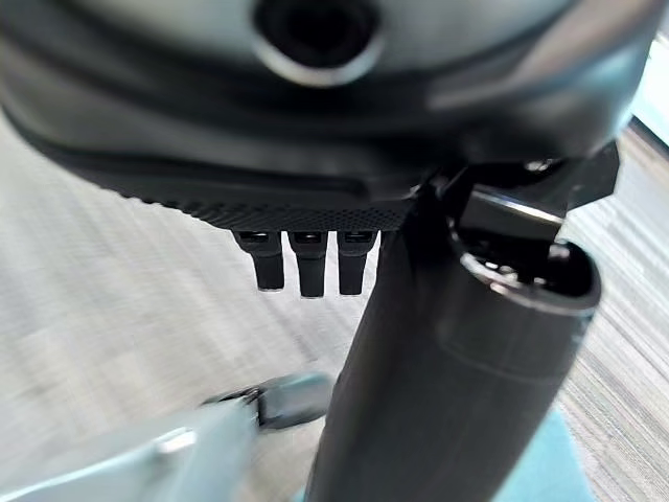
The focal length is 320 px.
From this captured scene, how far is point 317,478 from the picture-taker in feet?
0.343

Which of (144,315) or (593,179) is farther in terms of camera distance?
(144,315)

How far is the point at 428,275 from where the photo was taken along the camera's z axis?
65 mm

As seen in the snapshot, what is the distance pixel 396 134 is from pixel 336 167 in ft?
0.045

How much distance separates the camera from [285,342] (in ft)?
1.983

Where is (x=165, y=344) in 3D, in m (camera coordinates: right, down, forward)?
(-0.327, 0.145, 0.564)

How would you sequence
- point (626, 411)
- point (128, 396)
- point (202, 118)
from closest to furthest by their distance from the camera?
point (202, 118) < point (128, 396) < point (626, 411)

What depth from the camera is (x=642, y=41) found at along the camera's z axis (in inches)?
1.73

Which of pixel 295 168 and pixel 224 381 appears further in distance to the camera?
pixel 224 381

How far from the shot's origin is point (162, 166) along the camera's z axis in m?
0.063

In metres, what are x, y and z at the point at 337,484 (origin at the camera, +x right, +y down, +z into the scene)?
(-0.003, 0.061, 0.088)

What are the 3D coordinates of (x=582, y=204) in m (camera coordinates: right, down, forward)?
(0.049, -0.012, 0.067)

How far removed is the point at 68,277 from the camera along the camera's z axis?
1.885 feet

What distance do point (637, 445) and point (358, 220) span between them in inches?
38.46

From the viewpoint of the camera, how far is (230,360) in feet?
1.895

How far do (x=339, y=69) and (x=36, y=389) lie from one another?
70.6cm

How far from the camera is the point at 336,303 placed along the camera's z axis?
25.20 inches

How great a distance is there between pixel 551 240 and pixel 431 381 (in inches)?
1.43

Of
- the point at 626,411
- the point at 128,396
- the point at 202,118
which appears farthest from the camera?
the point at 626,411

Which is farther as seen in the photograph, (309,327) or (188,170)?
(309,327)

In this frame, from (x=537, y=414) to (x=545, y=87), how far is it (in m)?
0.061

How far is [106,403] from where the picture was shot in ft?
1.674

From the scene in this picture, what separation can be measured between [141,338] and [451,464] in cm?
63.2
